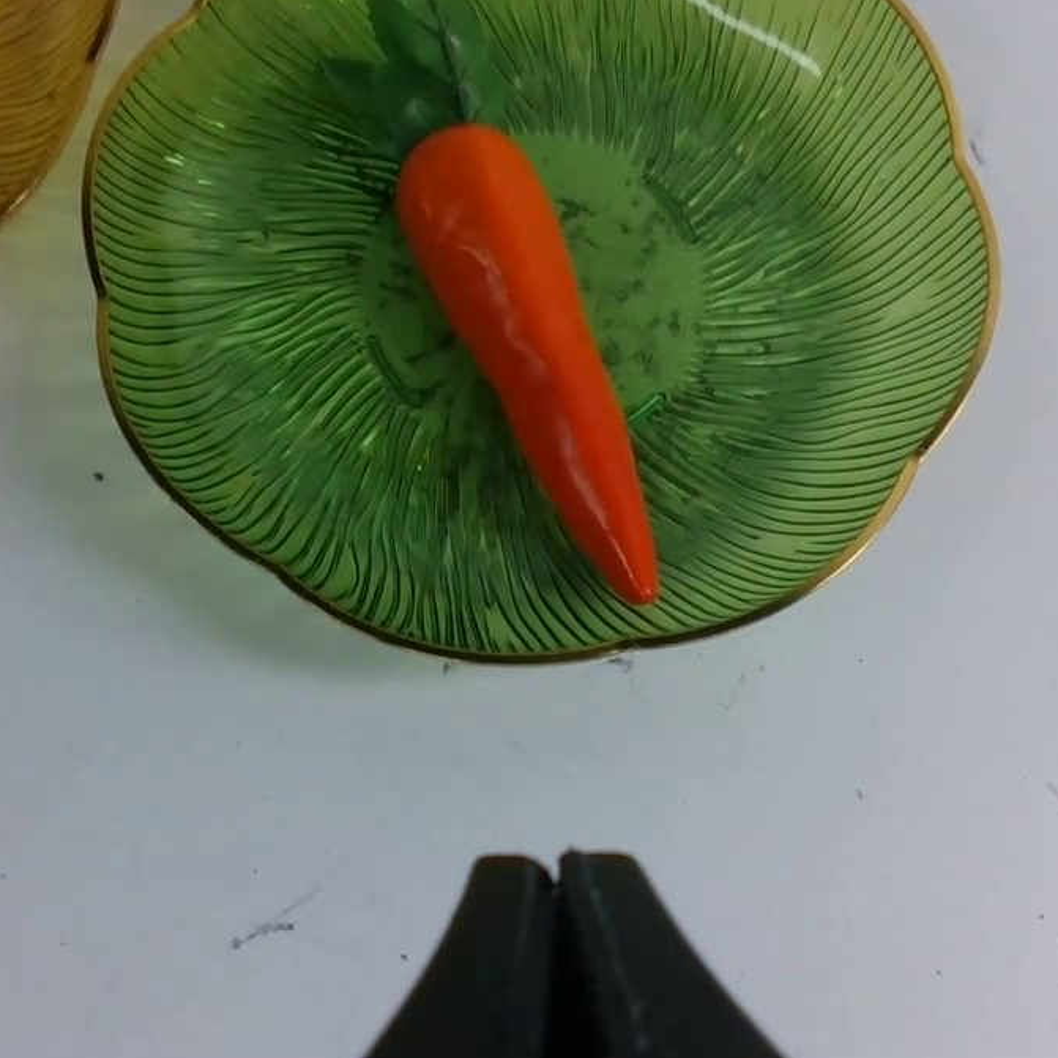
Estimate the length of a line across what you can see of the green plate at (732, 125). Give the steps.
Physical span ≈ 23.6 cm
Edges: (100, 328), (990, 328)
Apparent span = 990 - 100 = 890 px
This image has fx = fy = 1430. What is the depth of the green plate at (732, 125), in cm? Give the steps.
Depth = focal length * physical span / apparent span = 1430 * 23.6 / 890 = 37.9 cm
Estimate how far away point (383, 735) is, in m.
0.388
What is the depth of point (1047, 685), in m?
0.404
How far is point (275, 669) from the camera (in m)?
0.389
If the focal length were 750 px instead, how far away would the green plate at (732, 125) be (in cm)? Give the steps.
Depth = focal length * physical span / apparent span = 750 * 23.6 / 890 = 19.9 cm
